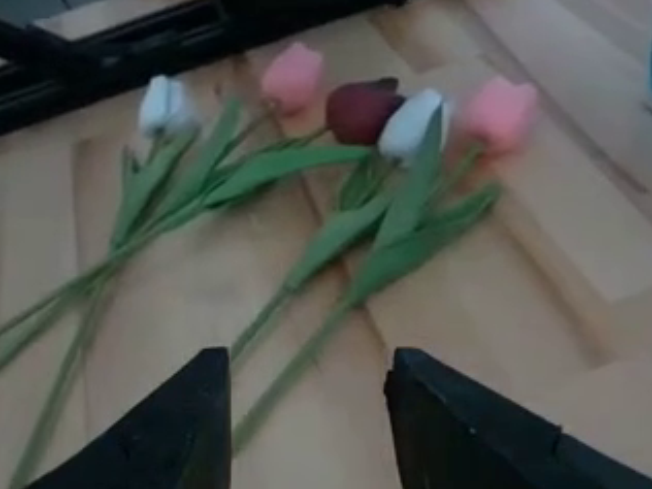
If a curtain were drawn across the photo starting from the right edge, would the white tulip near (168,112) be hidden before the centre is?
No.
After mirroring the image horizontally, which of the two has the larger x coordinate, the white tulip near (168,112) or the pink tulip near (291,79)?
The white tulip.
